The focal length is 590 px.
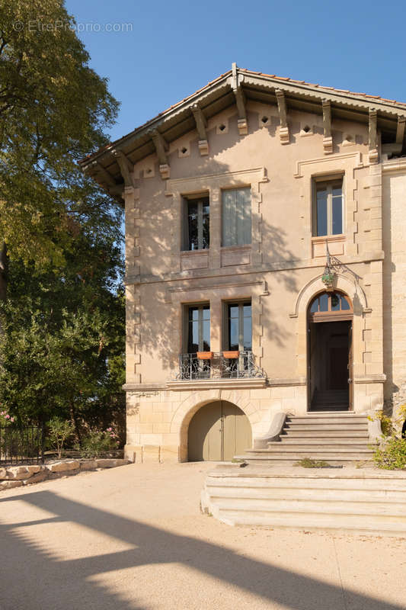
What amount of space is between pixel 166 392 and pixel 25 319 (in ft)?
16.6

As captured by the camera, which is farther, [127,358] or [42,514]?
[127,358]

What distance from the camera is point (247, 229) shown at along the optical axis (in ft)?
53.1

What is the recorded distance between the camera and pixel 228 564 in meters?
7.08

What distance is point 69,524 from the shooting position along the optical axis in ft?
31.1

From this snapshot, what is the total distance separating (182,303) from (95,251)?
16.7 ft

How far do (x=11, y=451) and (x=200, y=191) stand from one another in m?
8.48

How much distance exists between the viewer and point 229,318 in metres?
16.2

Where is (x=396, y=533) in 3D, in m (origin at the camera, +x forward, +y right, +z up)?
(8.12, 2.66, -3.13)

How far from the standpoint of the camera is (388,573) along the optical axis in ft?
21.6

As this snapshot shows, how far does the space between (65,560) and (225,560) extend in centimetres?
203

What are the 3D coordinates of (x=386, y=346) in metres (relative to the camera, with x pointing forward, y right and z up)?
(14.45, 4.49, -1.01)

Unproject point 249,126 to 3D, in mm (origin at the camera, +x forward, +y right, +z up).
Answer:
(16344, 1284, 4936)

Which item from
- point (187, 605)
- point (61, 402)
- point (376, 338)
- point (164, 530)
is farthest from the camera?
point (61, 402)

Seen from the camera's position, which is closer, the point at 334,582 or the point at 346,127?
the point at 334,582

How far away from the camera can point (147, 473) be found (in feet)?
45.5

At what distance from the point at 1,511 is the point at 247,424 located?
270 inches

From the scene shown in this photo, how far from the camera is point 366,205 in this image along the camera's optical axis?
14945 millimetres

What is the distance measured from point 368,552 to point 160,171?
1224cm

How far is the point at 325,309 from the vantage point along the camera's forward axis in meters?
15.3

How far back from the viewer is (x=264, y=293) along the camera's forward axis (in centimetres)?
1549

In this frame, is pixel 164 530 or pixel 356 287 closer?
pixel 164 530

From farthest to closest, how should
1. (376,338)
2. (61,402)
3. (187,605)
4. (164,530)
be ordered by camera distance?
(61,402) → (376,338) → (164,530) → (187,605)
